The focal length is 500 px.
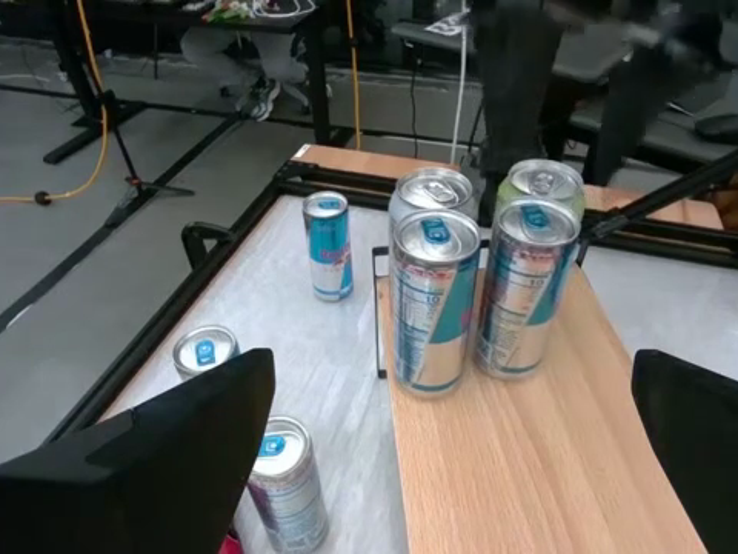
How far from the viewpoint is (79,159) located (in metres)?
2.681

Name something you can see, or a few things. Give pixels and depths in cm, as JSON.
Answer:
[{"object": "cans", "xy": [438, 308], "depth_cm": 30.7}]

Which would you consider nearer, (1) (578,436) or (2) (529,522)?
(2) (529,522)

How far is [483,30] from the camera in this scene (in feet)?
0.850

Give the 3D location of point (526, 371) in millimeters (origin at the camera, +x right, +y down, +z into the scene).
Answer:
(119, 72, 368)

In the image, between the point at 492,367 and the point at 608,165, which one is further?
the point at 492,367

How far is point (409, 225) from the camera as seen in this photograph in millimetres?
305

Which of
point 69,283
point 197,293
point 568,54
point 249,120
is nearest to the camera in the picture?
point 197,293

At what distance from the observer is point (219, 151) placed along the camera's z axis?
271.0cm

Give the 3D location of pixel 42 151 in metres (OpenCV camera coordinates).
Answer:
(-1.724, -0.663, 2.745)

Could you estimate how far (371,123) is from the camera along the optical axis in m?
2.825

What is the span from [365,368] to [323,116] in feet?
6.803

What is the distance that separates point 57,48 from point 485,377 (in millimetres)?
2961

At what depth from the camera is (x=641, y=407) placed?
0.099 meters

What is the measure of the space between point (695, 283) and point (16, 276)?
2277mm

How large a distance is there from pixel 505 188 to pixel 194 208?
7.192 feet

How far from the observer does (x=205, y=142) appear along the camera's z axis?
2773mm

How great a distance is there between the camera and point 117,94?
3.267 m
